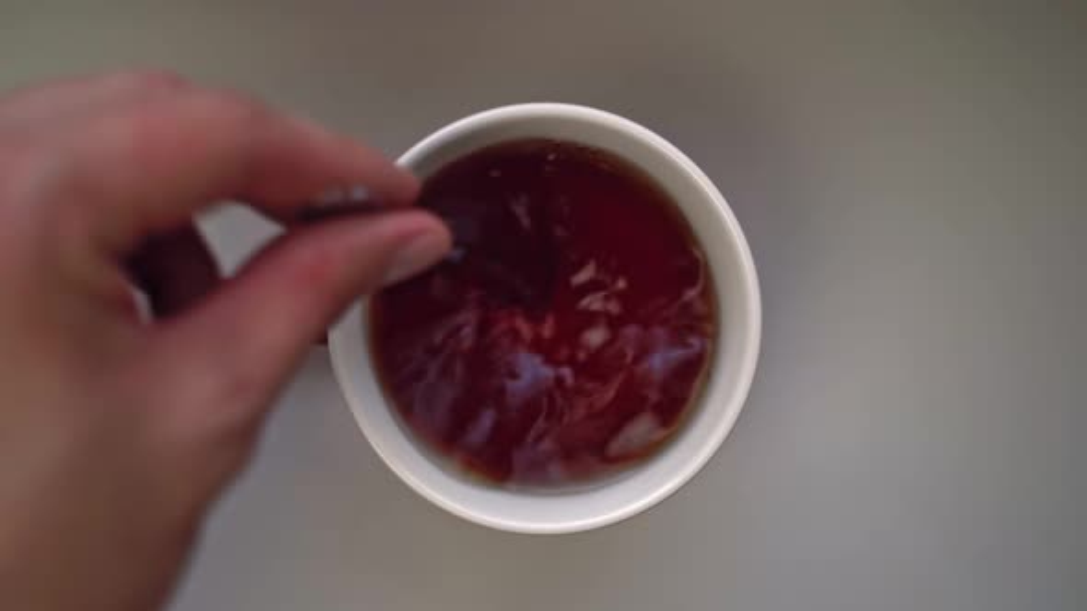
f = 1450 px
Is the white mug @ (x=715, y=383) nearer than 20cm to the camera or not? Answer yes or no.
No
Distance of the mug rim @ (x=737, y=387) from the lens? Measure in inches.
11.2
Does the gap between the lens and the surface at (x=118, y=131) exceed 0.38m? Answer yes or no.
No
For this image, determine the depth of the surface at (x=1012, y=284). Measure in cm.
32.7
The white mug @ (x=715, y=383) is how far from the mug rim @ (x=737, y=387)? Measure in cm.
1.1
